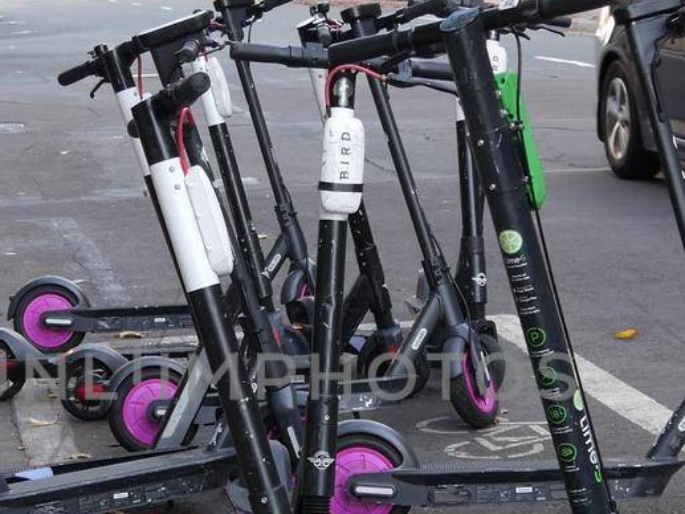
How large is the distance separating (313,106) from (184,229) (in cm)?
1607

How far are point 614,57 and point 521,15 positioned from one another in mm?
9627

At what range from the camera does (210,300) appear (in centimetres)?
399

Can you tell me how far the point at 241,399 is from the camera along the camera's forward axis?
3.98 m

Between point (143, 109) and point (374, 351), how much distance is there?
329 centimetres

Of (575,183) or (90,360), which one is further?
(575,183)

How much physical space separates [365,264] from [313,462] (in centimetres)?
230

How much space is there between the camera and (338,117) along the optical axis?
172 inches

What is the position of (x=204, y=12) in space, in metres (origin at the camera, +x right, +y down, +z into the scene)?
(-0.38, -0.68, 5.85)

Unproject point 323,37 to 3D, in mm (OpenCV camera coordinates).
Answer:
(-60, -689, 6662)

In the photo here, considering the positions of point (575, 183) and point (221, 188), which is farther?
point (575, 183)

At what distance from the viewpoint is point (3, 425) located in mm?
7323

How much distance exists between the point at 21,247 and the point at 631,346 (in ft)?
13.8

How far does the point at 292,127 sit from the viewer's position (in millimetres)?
18019

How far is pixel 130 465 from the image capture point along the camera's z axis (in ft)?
19.3

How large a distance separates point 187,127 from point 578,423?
1.47 metres

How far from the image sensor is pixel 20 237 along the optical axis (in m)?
11.8

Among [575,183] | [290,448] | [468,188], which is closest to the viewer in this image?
[290,448]

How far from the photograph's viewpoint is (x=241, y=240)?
636cm

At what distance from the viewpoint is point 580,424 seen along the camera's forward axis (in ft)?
12.8

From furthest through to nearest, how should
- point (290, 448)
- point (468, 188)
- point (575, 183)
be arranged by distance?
point (575, 183) → point (468, 188) → point (290, 448)

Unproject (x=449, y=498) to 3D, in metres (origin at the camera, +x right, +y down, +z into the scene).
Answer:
(0.30, 0.67, 5.79)

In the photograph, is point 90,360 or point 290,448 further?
point 90,360
